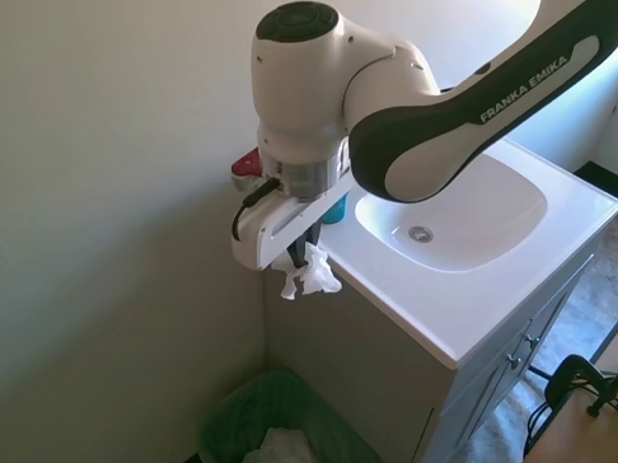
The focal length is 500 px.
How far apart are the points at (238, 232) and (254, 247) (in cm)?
2.5
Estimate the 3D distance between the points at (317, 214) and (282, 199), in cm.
8.0
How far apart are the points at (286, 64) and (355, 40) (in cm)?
6.7
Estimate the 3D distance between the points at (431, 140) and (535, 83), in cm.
9.5
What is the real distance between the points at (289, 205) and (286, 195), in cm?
1.1
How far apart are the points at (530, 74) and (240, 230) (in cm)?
31.3
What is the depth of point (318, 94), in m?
0.45
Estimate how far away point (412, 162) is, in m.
0.41
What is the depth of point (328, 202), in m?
0.62
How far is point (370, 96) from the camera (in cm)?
44.0
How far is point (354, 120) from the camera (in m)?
0.45
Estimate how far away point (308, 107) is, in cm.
45.1
